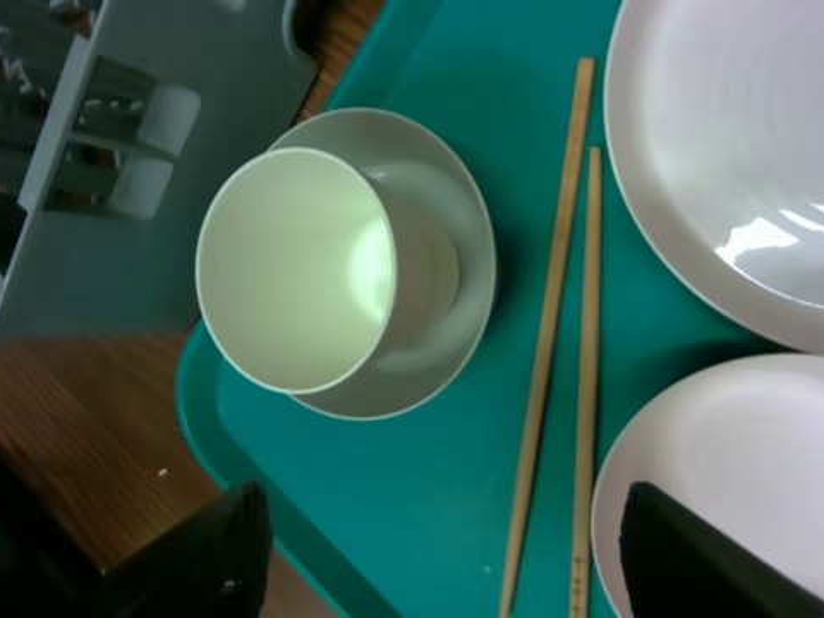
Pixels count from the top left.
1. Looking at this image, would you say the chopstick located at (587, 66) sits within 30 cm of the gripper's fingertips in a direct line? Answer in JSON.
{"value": true}
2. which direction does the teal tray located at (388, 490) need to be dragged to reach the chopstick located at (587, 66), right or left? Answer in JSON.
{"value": "right"}
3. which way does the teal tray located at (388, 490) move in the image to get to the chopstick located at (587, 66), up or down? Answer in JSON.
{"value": "up"}
